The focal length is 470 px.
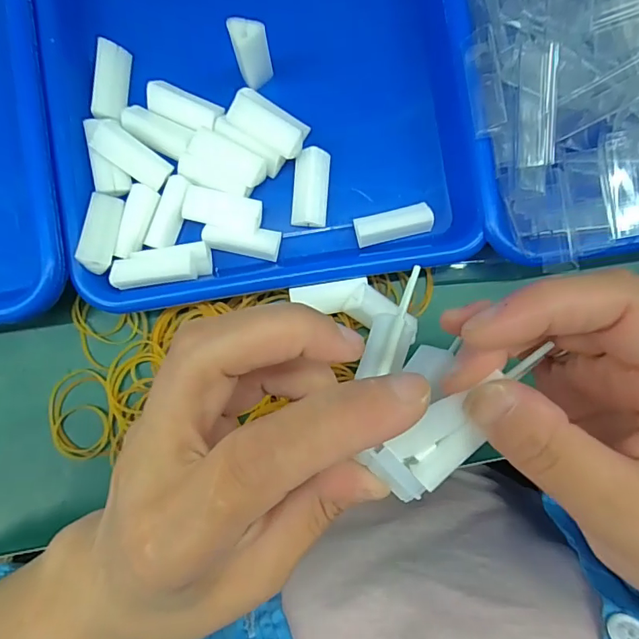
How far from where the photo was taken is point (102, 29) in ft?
0.96

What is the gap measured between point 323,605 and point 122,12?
1.171ft

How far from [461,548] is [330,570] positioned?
70 mm

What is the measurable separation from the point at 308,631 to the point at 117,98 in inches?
12.10

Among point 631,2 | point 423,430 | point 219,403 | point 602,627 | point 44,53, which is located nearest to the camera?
point 219,403

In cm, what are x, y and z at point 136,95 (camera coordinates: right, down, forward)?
(-11.6, -14.1, 29.6)

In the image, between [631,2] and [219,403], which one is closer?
[219,403]

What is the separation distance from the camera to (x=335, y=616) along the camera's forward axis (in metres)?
0.20

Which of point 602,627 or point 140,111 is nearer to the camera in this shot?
point 602,627

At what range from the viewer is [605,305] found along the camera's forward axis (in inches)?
4.83

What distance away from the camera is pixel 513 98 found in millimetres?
254

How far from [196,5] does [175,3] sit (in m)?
0.01

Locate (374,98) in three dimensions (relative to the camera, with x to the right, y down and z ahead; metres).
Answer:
(0.037, -0.147, 0.312)

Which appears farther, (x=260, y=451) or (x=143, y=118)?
(x=143, y=118)

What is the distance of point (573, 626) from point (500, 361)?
12.0 cm

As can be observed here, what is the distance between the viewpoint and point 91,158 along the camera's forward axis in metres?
0.28

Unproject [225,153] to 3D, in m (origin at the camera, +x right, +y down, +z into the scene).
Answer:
(-0.056, -0.099, 0.280)

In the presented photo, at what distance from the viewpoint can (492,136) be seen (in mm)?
264

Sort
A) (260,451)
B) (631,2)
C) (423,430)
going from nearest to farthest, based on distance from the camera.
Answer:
(260,451) → (423,430) → (631,2)

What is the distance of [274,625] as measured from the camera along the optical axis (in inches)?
7.56

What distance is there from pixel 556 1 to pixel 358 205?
144 mm

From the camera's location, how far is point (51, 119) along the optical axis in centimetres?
27.3

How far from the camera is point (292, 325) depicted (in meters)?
0.12
